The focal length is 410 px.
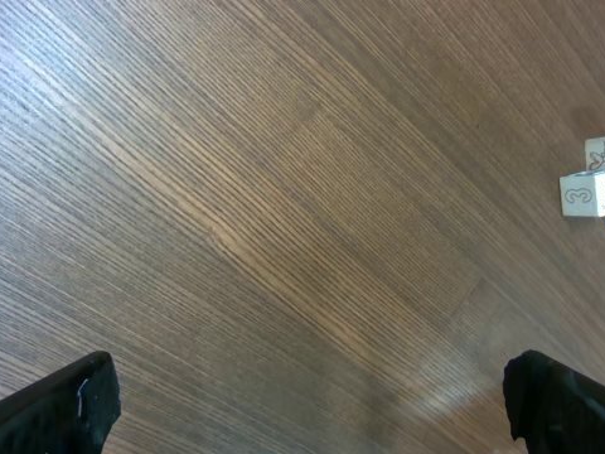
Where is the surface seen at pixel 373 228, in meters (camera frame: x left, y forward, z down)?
(-0.044, 0.254, 0.001)

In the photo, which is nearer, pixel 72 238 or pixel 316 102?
pixel 72 238

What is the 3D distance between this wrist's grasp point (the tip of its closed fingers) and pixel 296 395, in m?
0.16

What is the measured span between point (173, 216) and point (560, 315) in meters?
0.30

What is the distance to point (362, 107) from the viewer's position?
247 millimetres

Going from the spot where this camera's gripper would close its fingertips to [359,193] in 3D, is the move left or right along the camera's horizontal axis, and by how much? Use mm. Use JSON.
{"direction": "right", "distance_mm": 32}

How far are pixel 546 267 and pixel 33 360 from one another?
334 mm

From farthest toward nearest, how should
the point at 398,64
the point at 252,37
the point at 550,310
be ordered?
the point at 550,310, the point at 398,64, the point at 252,37

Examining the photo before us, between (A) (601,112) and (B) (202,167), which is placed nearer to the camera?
(B) (202,167)

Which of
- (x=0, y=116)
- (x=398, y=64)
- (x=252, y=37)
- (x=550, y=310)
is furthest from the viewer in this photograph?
(x=550, y=310)

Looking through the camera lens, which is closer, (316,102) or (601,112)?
(316,102)

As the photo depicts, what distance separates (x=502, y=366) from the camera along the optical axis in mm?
295

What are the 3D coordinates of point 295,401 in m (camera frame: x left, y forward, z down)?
(0.004, 0.243, 0.104)

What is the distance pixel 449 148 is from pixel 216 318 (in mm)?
183

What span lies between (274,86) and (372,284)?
5.18 inches

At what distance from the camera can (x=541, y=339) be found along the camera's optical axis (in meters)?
0.31

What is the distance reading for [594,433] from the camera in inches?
2.62

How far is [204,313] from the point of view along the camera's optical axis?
223 mm

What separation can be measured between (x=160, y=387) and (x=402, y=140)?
0.656ft

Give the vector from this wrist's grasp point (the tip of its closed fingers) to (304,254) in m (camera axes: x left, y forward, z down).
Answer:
(0.002, 0.144, -0.018)

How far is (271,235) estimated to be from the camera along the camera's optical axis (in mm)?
232

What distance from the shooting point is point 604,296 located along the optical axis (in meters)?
0.33

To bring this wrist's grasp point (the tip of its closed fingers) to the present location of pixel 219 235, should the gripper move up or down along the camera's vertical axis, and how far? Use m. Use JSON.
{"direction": "up", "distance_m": 0.030}

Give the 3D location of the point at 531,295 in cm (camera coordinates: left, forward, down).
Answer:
(-17.4, 30.1, 5.2)

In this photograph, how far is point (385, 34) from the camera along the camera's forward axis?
25.0cm

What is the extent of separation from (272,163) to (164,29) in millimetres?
86

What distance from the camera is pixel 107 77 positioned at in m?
0.20
